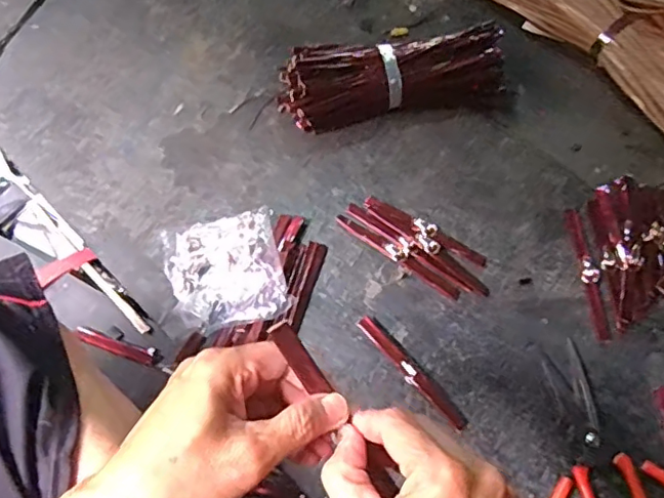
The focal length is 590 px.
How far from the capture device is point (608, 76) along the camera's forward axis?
73.7 cm

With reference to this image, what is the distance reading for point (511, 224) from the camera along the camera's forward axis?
62.1cm

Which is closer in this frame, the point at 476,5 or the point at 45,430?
the point at 45,430

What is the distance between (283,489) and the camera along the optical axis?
0.53 m

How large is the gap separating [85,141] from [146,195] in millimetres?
101

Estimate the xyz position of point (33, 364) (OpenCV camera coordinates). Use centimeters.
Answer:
(-19.8, 7.6, 38.8)

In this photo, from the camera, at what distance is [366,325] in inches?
22.78

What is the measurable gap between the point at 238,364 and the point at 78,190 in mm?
429

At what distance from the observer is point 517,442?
53.2 cm

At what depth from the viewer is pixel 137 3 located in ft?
2.44

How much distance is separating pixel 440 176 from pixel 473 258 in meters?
0.10

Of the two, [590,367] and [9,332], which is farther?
[590,367]

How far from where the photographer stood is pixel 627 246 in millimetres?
589

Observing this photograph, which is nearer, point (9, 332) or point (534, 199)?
point (9, 332)

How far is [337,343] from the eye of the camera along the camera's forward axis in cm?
57.3

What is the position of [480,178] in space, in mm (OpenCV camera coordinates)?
(163, -77, 646)

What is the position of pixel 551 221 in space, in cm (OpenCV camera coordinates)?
(23.2, -2.9, 61.8)

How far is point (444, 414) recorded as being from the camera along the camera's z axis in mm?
545

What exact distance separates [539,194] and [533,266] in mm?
87

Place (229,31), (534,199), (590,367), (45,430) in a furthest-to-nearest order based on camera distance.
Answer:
(229,31) > (534,199) > (590,367) > (45,430)

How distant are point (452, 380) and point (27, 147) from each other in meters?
0.54

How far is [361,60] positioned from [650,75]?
0.35 metres

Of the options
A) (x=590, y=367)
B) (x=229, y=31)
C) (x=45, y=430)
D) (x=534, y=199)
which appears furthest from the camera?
(x=229, y=31)
